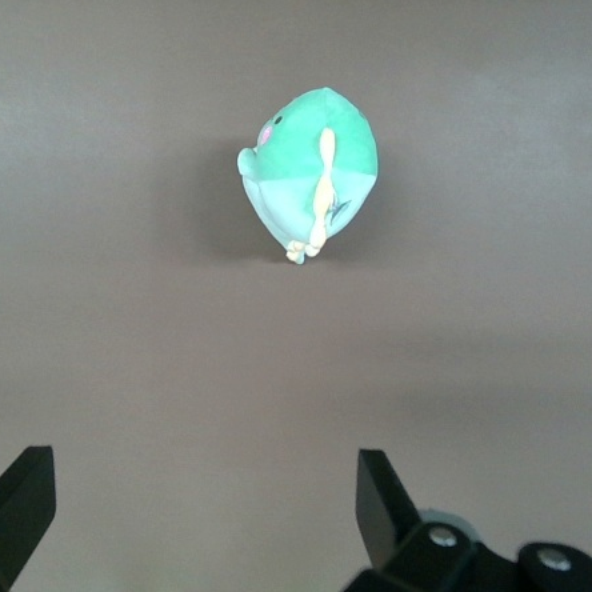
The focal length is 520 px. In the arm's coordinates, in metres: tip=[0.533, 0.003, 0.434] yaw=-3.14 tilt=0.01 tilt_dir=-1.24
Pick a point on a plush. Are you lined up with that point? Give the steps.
Plush: at (308, 172)
Where the gripper would land: (233, 286)
Gap right in the picture ~ 0.063 m
Gap up in the picture ~ 0.113 m
Picture right, in the arm's axes = (cos(yaw), sin(yaw)) = (cos(-3.14), sin(-3.14)) = (-1.000, -0.002)
Picture up, in the arm's axes = (-sin(yaw), cos(yaw)) = (0.002, -1.000)
Move = gap right * picture right + gap up * picture up = 0.063 * (-1.000, -0.002) + 0.113 * (0.002, -1.000) = (-0.063, -0.113) m
Target = tip + move = (0.533, 0.003) + (-0.063, -0.113) = (0.470, -0.110) m
Distance to move = sqrt((-0.063)**2 + (-0.113)**2) = 0.129 m
Lined up (within 0.02 m)? 0.129 >= 0.02, so no
